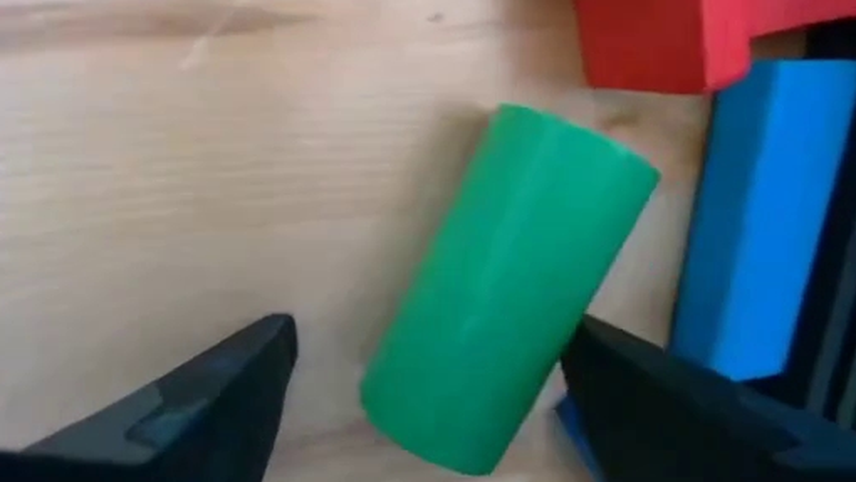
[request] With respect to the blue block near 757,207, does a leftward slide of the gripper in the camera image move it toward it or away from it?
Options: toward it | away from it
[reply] away from it
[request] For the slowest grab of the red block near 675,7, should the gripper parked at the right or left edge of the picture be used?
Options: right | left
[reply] left
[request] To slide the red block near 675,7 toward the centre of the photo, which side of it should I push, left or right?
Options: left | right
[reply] right
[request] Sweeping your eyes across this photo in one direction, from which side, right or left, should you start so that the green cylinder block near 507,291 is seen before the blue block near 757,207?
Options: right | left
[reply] left
